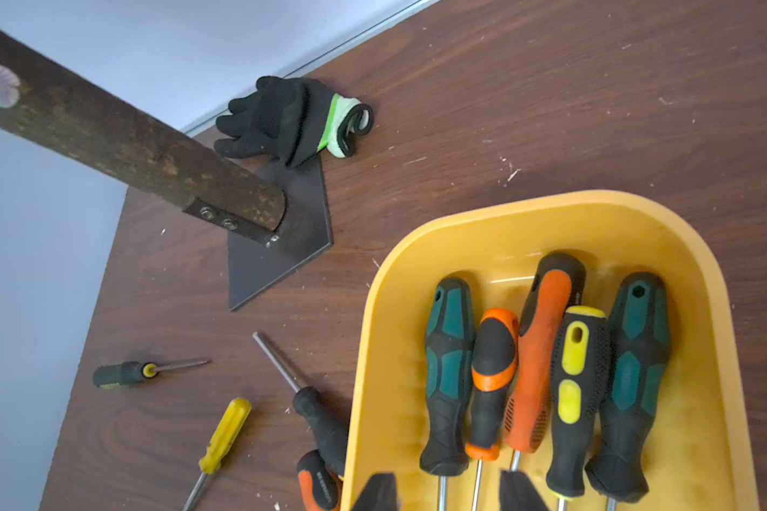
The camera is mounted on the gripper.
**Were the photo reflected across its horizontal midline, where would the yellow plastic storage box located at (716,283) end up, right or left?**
right

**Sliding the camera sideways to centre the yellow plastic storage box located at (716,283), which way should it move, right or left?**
right

